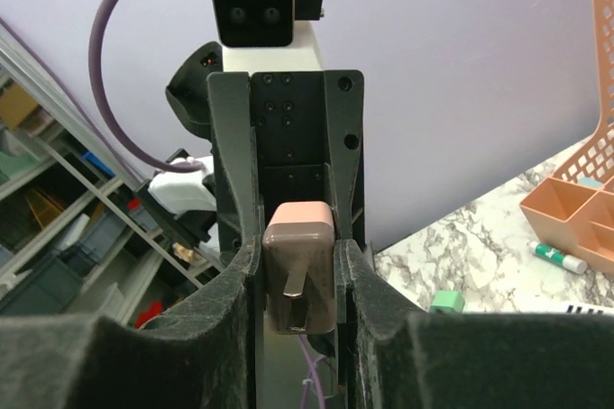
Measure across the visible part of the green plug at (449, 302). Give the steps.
Physical span ≈ 4.9 cm
Edge pixels: (432, 302), (464, 302)
Span in the image = 464 - 432 = 32 px
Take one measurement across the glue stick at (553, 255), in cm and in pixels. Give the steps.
Physical span ≈ 8.4 cm
Edge pixels: (529, 246), (585, 269)
Span in the image = sqrt((585 - 529)^2 + (269 - 246)^2) = 61 px
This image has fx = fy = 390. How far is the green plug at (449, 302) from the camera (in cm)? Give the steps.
Depth = focal length * physical span / span in the image = 390 * 4.9 / 32 = 59.7 cm
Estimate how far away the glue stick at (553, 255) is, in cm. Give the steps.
Depth = focal length * physical span / span in the image = 390 * 8.4 / 61 = 53.7 cm
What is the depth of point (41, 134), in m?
2.223
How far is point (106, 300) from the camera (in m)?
2.281
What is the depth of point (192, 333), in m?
0.061
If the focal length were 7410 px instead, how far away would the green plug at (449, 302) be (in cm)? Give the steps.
Depth = focal length * physical span / span in the image = 7410 * 4.9 / 32 = 1134.7 cm
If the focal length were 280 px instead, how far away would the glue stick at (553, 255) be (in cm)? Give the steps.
Depth = focal length * physical span / span in the image = 280 * 8.4 / 61 = 38.6 cm
